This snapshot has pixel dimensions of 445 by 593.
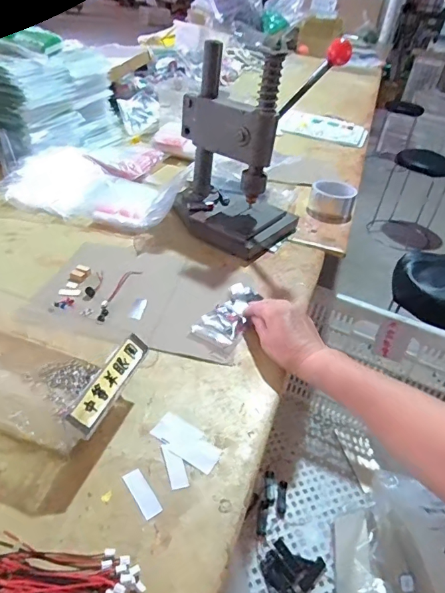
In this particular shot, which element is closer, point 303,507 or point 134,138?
point 303,507

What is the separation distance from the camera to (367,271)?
2.222 meters

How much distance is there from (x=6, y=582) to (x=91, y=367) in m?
0.219

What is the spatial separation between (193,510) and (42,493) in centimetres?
13.3

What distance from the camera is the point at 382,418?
0.402 m

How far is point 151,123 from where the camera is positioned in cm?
127.0

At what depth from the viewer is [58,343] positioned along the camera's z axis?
0.512 m

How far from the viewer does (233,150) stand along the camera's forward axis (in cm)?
71.4

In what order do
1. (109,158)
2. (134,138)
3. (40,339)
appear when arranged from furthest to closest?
1. (134,138)
2. (109,158)
3. (40,339)

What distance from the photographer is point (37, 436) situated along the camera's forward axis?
409mm

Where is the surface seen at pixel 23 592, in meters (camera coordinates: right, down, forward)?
(-0.146, 0.217, 0.313)

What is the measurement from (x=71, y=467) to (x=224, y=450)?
0.146m

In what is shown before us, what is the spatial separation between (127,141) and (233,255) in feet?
2.116

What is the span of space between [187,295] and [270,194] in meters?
0.365

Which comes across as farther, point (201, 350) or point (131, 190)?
point (131, 190)

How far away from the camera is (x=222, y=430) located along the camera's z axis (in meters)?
0.449

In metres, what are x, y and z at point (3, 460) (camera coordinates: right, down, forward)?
(-0.202, 0.152, 0.396)

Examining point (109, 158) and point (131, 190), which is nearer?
point (131, 190)

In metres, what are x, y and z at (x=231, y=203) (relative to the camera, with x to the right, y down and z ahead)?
(0.017, -0.179, 0.828)

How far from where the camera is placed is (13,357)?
489 millimetres

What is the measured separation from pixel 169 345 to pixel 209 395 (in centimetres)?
9.0

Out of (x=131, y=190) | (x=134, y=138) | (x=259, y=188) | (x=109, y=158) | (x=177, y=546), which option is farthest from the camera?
(x=134, y=138)

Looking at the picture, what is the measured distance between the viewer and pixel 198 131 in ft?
2.440
